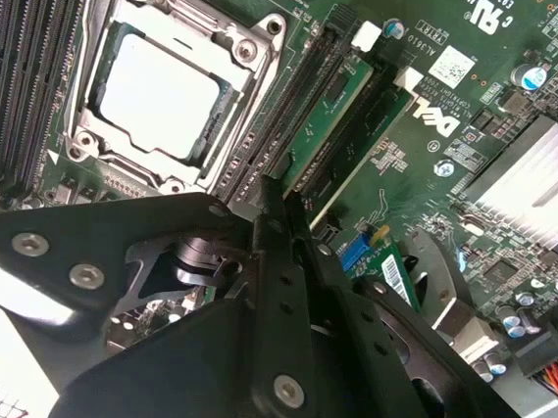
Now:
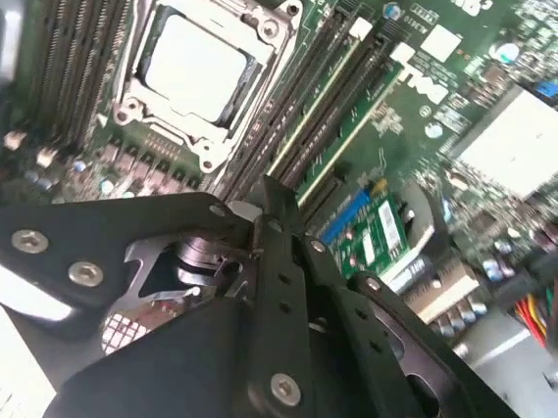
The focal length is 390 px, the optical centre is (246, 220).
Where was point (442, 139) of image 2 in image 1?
[454, 178]
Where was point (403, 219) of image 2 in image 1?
[413, 279]
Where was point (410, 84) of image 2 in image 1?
[416, 115]
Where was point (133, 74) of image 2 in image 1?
[86, 104]
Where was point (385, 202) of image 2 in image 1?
[390, 255]
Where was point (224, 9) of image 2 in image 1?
[190, 27]
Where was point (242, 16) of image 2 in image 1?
[213, 35]
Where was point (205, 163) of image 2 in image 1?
hidden
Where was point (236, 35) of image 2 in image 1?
[207, 58]
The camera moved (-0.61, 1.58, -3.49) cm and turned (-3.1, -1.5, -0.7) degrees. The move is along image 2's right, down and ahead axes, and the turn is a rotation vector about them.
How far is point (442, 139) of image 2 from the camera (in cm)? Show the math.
In image 1: (454, 178)
Lens distortion: small
With the camera's turn undone = (454, 178) rotated by (3.1, 1.5, 0.7) degrees = (470, 158)
Shift in x = 470 - 442 = 28 px
Pixels from centre = 470 - 246 = 224 px
Depth = (focal length * move right - pixels from centre * move ahead) / shift = (390 * (-0.61) - 224 * (-3.49)) / 28 = (-237.9 - (-781.76)) / 28 = 543.86 / 28 = 19.4 cm
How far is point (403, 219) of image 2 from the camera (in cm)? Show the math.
In image 1: (413, 279)
Lens distortion: small
With the camera's turn undone = (413, 279) rotated by (3.1, 1.5, 0.7) degrees = (423, 260)
Shift in y = 260 - 219 = 41 px
Pixels from centre = 260 - 220 = 40 px
Depth = (focal length * move down - pixels from centre * move ahead) / shift = (390 * 1.58 - 40 * (-3.49)) / 41 = (616.2 - (-139.6)) / 41 = 755.8 / 41 = 18.4 cm
